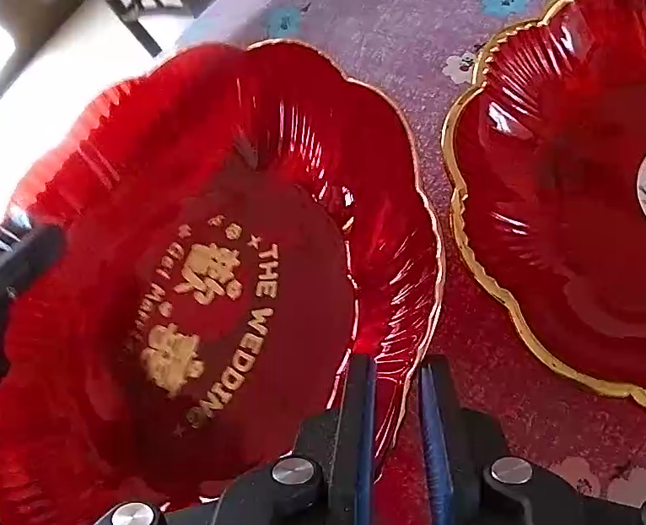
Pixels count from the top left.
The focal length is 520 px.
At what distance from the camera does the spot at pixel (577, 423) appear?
137mm.

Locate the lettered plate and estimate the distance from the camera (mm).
(193, 293), 206mm

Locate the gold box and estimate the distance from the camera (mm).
This image doesn't seem to have a gold box in it.

